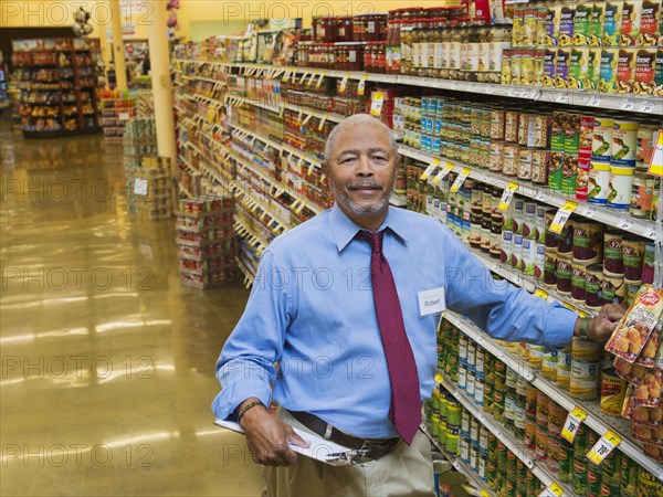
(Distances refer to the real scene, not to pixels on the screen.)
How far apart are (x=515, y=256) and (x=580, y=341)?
1.98 feet

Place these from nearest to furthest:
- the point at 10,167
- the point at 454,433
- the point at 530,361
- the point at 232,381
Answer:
the point at 232,381, the point at 530,361, the point at 454,433, the point at 10,167

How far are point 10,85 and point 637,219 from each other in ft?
85.0

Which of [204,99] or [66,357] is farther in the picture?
[204,99]

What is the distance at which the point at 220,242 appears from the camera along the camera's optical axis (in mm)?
7883

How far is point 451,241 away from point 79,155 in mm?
16984

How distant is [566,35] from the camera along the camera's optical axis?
8.54 ft

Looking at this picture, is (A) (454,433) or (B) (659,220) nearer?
(B) (659,220)

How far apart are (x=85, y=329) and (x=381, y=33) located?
12.3 feet

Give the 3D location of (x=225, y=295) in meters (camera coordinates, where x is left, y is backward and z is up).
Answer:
(1.06, -7.51, -0.47)

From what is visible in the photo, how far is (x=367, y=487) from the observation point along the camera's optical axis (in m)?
2.21

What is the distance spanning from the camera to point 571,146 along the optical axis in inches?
106

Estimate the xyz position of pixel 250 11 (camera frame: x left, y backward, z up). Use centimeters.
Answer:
(206, -1895, 600)

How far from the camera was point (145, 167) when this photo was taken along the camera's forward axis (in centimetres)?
1112

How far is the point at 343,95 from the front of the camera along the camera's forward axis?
5070 mm

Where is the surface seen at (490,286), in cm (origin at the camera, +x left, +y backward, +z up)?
(-52, -248, -13)

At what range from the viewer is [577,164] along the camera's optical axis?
2.65 metres

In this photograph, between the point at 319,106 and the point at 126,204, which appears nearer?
the point at 319,106

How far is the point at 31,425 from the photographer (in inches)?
194

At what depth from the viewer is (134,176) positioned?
36.9 feet

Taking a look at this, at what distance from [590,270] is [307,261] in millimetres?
1050

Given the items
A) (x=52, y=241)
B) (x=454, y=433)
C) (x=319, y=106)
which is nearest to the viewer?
(x=454, y=433)

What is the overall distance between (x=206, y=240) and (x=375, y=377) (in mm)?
5739
